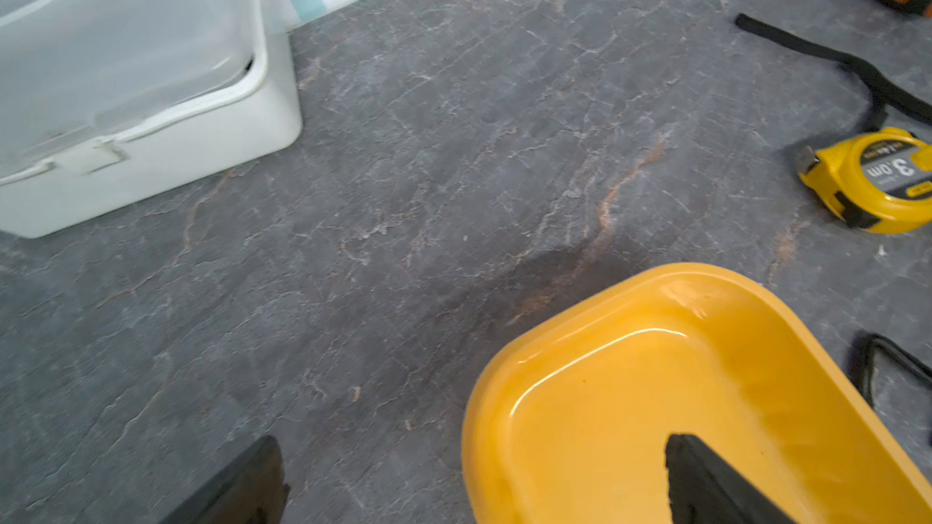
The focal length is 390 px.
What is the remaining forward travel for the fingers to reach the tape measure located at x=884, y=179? approximately 15.4 cm
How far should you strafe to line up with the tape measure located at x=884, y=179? right: 24.3 cm
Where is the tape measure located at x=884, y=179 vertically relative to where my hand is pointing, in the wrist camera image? up: 1.7 cm
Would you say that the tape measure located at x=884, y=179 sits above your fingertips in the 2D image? yes
